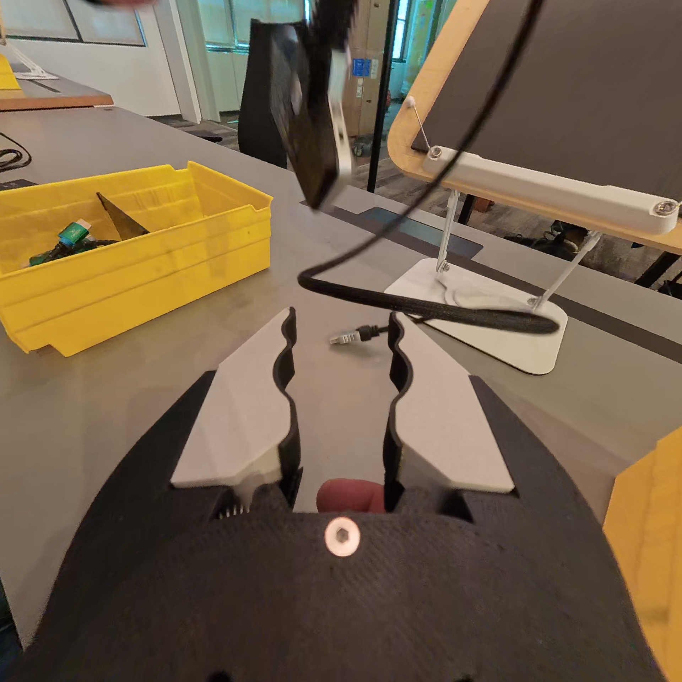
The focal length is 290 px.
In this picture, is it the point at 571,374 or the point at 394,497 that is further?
the point at 571,374

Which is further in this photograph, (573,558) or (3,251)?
(3,251)

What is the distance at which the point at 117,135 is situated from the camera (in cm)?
97.2

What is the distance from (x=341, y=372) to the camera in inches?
12.29

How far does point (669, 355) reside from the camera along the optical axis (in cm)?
36.4

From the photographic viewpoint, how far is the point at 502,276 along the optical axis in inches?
18.66

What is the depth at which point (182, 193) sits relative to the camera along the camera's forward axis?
471 mm

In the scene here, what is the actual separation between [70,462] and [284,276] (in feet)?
1.025

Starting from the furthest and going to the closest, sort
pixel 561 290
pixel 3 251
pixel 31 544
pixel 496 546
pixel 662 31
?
pixel 561 290, pixel 3 251, pixel 662 31, pixel 31 544, pixel 496 546

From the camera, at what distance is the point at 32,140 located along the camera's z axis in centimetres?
85.7

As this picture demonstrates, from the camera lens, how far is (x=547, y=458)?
0.220 feet

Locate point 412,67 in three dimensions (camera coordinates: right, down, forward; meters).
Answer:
(1.166, -4.430, 4.637)

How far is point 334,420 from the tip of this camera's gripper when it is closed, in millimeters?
149

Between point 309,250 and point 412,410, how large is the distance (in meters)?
0.457

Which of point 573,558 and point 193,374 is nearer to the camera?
point 573,558

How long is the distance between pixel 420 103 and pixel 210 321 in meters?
0.352

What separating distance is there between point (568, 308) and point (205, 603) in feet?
1.736

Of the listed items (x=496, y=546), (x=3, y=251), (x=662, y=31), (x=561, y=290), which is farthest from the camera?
(x=561, y=290)

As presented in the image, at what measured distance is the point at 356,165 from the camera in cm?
328.6

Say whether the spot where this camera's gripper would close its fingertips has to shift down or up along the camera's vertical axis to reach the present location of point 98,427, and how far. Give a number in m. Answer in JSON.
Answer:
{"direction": "down", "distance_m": 0.091}

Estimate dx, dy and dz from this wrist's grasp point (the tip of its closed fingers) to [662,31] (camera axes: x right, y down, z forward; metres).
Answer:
(0.272, -0.247, 0.090)

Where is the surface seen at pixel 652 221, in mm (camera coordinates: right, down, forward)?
(243, -93, 223)

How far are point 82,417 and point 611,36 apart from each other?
1.914ft

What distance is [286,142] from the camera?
0.176m

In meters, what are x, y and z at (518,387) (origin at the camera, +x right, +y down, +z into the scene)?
(0.193, 0.051, 0.312)

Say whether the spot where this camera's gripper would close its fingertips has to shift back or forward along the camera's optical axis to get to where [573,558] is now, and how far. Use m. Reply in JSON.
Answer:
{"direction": "back", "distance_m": 0.102}

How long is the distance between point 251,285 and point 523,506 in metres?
0.407
